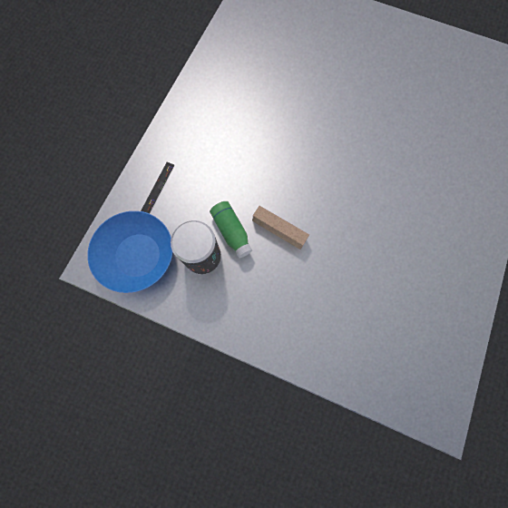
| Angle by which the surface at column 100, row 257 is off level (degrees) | 47° |
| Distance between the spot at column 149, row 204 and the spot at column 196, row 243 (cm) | 20 cm |
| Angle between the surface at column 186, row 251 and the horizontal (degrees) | 0° |
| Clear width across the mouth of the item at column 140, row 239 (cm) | 15 cm |
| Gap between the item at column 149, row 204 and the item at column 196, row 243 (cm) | 11 cm |
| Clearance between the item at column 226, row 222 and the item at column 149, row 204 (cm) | 12 cm |
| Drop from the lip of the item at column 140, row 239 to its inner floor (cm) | 4 cm |
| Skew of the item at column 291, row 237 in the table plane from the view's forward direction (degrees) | 60° |
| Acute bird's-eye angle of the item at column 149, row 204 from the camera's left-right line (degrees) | 68° |
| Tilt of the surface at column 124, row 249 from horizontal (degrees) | 0° |
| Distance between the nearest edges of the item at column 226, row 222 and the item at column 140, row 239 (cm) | 9 cm |
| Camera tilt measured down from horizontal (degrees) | 76° |
